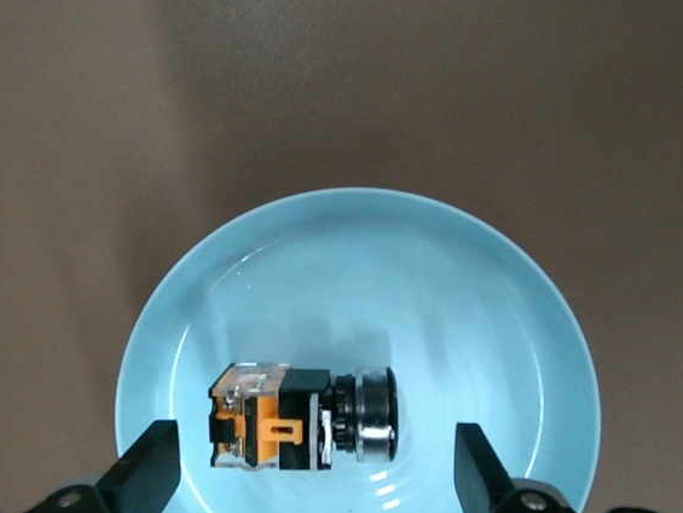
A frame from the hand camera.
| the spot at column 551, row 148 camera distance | 18.5 cm. |
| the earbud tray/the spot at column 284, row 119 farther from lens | Can't see any earbud tray. |
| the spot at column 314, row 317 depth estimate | 18.6 cm. |
